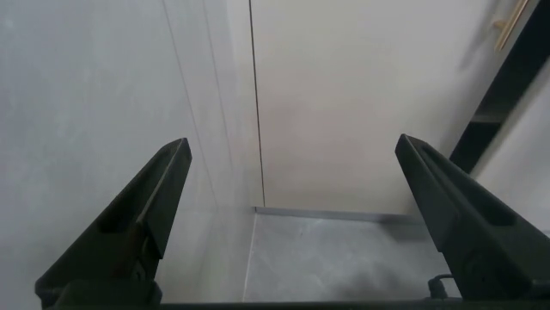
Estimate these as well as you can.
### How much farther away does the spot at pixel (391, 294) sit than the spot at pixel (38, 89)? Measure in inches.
approx. 23.6 in

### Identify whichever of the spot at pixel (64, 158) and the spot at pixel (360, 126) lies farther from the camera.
the spot at pixel (360, 126)

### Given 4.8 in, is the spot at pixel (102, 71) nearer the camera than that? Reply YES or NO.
NO

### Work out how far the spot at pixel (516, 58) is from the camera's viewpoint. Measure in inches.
approx. 17.2 in

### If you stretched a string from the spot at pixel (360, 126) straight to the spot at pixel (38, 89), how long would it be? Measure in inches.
approx. 20.1 in

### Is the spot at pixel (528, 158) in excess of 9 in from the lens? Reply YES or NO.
YES

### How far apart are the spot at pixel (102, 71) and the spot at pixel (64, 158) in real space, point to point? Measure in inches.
approx. 2.2 in

